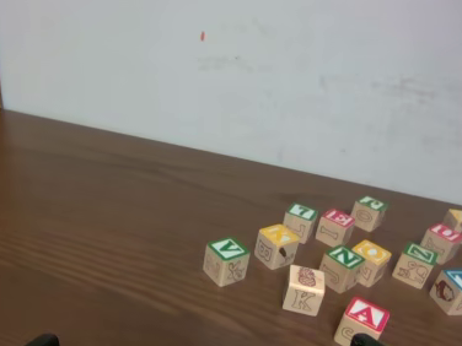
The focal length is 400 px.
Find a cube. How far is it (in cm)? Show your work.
Pixel: (302, 299)
Edges: (300, 313), (309, 269)
Apparent size = √((309 − 300)² + (313 − 269)²) = 45 px
Real size ≈ 3.9 cm
Depth = focal length × real size / apparent size = 400 × 3.9 / 45 = 34.7 cm
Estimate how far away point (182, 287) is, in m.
0.36
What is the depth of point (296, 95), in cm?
56.4
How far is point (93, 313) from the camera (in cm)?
32.2
